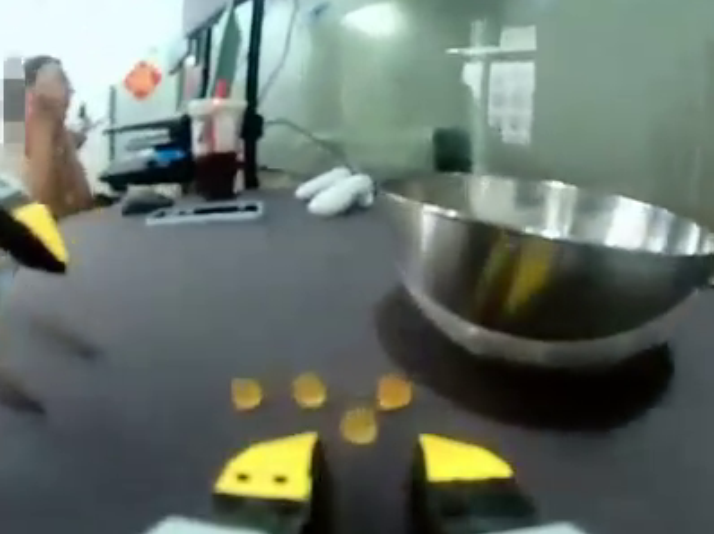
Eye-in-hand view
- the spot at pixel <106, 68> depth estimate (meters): 2.80
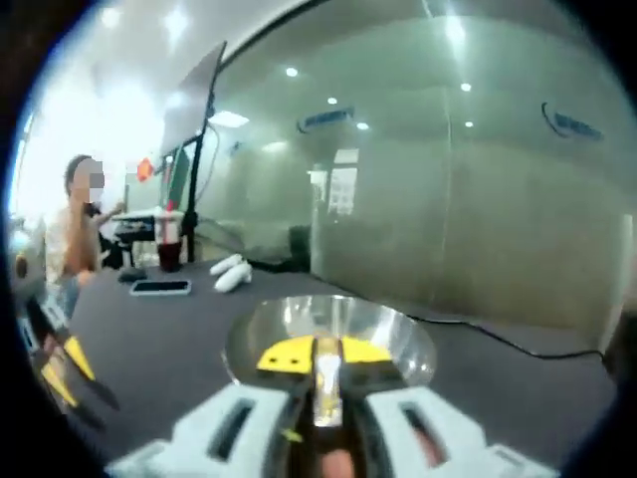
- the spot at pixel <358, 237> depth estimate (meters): 0.60
